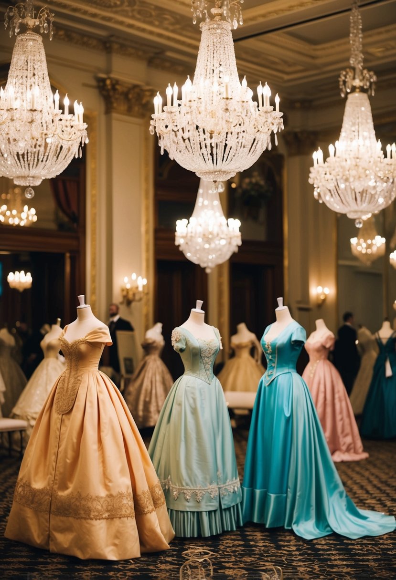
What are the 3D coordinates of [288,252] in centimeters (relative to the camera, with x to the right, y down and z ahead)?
(155, -65, 1278)

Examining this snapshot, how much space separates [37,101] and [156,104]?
3.26ft

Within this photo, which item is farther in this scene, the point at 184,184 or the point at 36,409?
the point at 184,184

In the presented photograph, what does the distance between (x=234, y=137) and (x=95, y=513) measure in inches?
111

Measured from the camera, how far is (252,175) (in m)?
12.3

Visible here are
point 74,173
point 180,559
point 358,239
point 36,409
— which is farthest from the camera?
point 358,239

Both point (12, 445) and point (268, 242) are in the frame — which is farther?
point (268, 242)

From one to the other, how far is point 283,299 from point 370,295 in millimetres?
1593

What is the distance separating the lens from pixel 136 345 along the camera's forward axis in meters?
10.1

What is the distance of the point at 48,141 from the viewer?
20.0 ft

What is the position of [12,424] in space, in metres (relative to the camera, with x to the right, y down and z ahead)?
(-1.87, 1.36, 7.51)

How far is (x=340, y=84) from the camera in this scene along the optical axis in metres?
7.80

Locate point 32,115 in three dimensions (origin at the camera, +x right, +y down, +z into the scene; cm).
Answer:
(-133, -140, 597)

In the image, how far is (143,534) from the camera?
15.3 ft

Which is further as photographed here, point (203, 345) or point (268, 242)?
point (268, 242)

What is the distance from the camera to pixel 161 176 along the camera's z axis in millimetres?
10969

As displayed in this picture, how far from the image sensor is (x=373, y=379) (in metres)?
10.0

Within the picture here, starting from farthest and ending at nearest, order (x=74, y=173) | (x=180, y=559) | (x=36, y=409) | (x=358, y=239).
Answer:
(x=358, y=239) > (x=74, y=173) > (x=36, y=409) > (x=180, y=559)

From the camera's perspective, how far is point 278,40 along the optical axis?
432 inches

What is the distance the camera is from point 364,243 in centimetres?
1202

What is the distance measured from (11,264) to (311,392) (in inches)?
158

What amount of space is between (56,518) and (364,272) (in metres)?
8.44

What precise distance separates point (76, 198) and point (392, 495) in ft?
18.7
